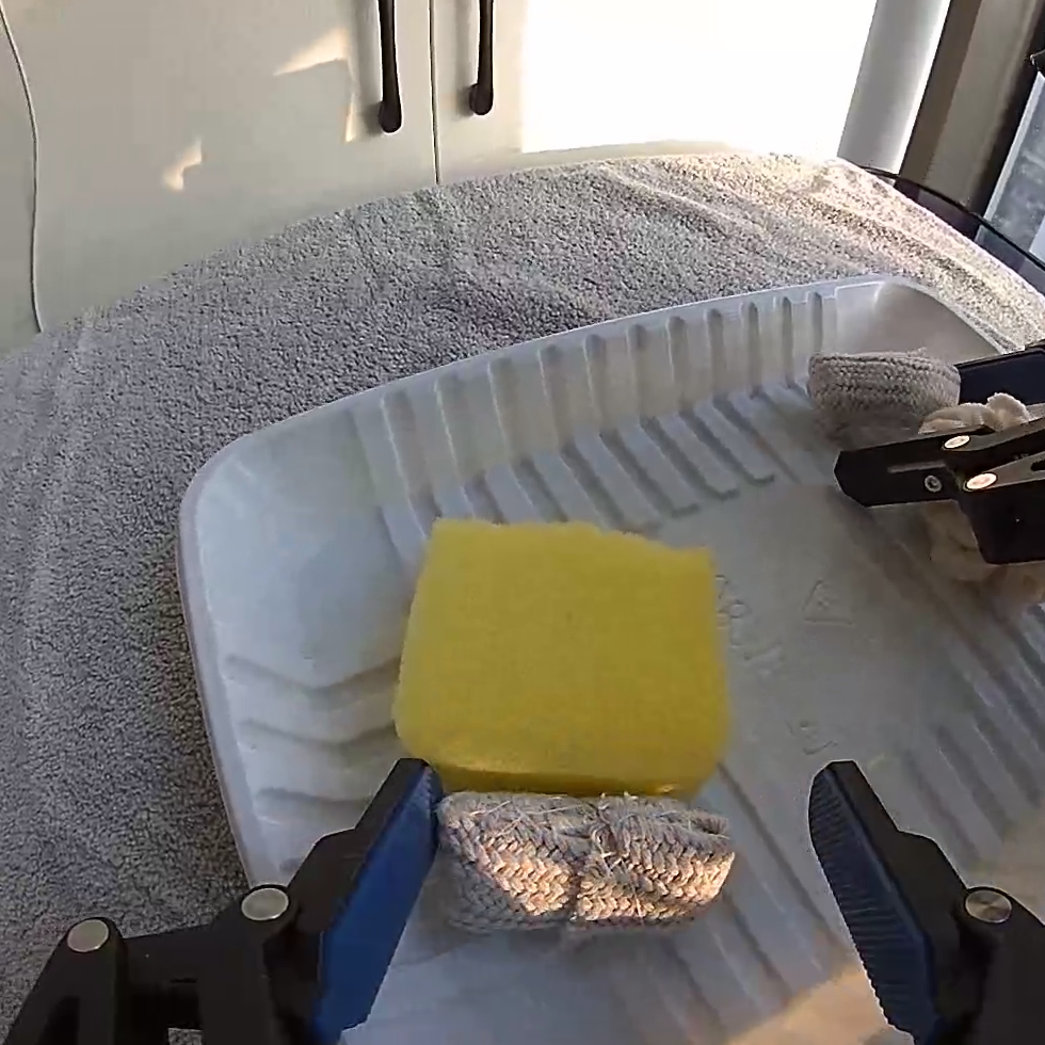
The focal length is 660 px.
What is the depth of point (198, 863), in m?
0.120
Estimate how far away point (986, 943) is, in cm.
6.4
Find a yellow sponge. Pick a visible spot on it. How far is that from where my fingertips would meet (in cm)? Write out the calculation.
Where the fingertips would meet: at (620, 776), depth: about 13.1 cm
Yellow sponge: at (560, 650), depth: about 12.9 cm
Ahead = object depth - fingertip depth = 12.9 - 13.1 = -0.2 cm
Right of the fingertips: about -1.2 cm
Down from the fingertips: about -2.6 cm
Total distance = sqrt(ahead^2 + right^2 + down^2) = sqrt((-0.2)^2 + (-1.2)^2 + (-2.6)^2) = 2.9 cm
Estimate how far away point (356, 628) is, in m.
0.156
